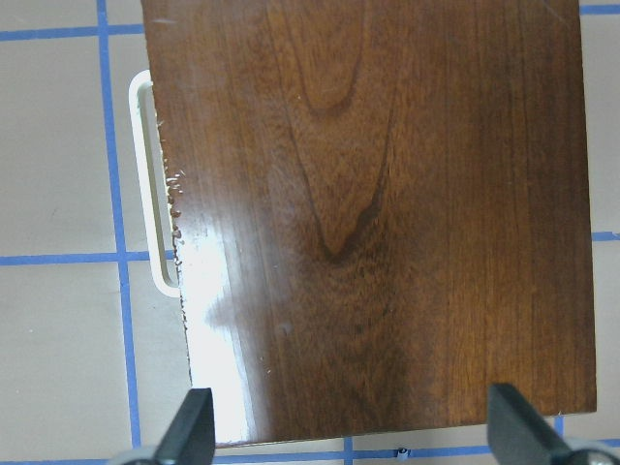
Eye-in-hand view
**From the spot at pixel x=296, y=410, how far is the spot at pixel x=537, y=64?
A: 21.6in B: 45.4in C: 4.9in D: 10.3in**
D

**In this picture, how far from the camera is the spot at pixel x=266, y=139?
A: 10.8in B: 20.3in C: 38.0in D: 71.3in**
A

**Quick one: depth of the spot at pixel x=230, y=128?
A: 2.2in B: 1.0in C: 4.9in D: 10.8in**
D

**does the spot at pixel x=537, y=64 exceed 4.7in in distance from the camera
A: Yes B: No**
A

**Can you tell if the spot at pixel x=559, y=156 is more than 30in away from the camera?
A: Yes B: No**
B

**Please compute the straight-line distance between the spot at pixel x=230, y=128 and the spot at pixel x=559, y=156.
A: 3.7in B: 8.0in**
B

